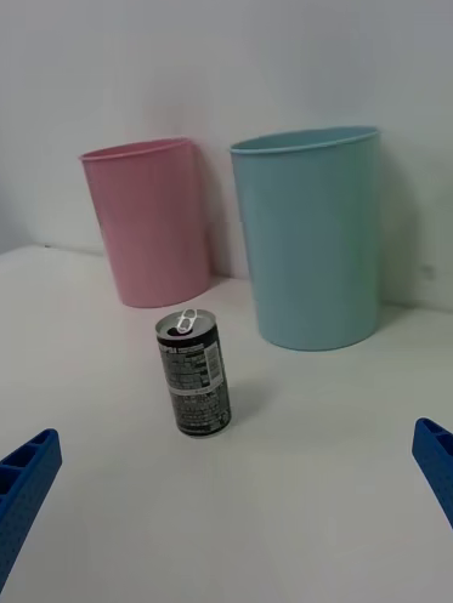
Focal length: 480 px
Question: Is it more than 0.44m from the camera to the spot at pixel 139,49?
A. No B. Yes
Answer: B.

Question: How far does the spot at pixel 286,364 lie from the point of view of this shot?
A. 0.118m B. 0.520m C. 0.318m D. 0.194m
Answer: B.

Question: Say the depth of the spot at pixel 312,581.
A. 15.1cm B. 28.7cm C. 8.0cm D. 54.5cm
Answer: B.

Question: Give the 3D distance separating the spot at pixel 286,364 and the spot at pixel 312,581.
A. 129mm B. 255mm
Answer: B.

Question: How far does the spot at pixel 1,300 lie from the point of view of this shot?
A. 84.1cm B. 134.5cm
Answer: A.

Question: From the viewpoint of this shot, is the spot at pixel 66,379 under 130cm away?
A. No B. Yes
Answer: B.

